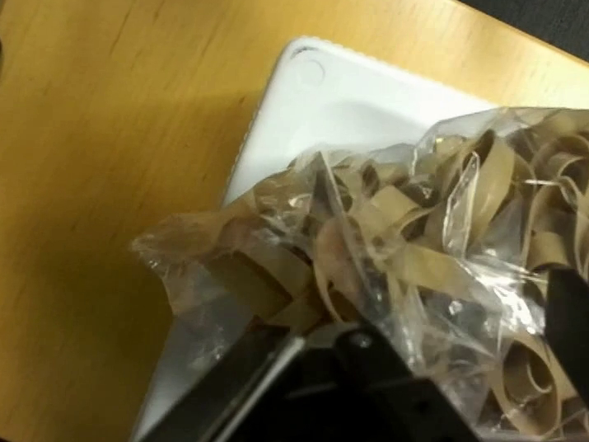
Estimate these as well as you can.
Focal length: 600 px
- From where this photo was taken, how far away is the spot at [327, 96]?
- Roughly 30.9 cm
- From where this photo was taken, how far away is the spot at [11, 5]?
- Roughly 49.1 cm
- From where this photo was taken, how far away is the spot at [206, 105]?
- Roughly 47.8 cm
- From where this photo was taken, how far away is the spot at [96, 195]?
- Roughly 48.6 cm
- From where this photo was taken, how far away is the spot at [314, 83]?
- Roughly 31.0 cm
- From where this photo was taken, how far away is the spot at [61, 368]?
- Roughly 49.0 cm
